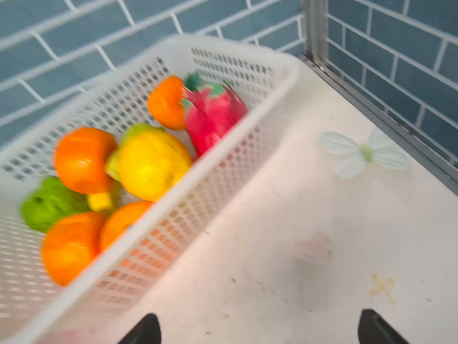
From the wrist camera view, how far is the white perforated basket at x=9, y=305 from the fingertips?
a) 12.2 centimetres
b) 22.1 centimetres
Answer: b) 22.1 centimetres
How far to the left or right of where the gripper is pointing is the yellow fruit at x=156, y=161?
a) right by 10.0 centimetres
b) left by 10.0 centimetres
Answer: b) left by 10.0 centimetres
Would the yellow fruit at x=156, y=161 remain out ahead of the end effector after it moves 9 centimetres forward?
a) Yes
b) No
Answer: a) Yes
Does the end effector have to travel left to line up with the pink dragon fruit at x=213, y=106?
a) Yes
b) No
Answer: a) Yes
How much higher or lower than the tool line is the pink dragon fruit at x=213, y=106, as seen by the wrist camera?
a) down by 3.7 centimetres
b) up by 3.7 centimetres
Answer: b) up by 3.7 centimetres
By how much should the gripper move forward to bring its tips level with the pink dragon fruit at x=213, y=106?
a) 48.2 centimetres
b) 22.6 centimetres
Answer: b) 22.6 centimetres
